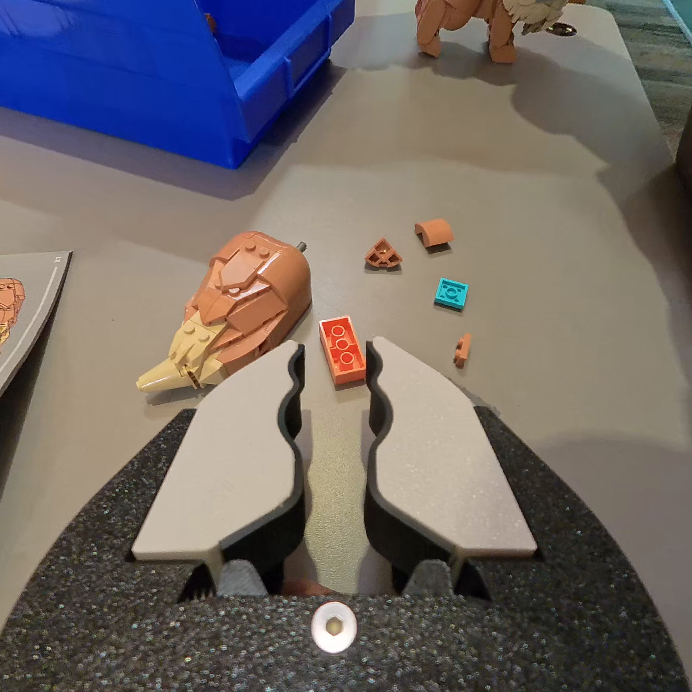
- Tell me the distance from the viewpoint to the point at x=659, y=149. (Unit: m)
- about 0.311 m
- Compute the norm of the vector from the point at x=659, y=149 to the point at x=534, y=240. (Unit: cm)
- about 16.6 cm
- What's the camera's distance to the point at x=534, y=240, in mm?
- about 246 mm
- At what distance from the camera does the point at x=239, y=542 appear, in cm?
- about 6.2 cm
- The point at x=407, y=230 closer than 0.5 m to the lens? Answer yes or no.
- yes
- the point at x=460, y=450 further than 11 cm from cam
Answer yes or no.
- no
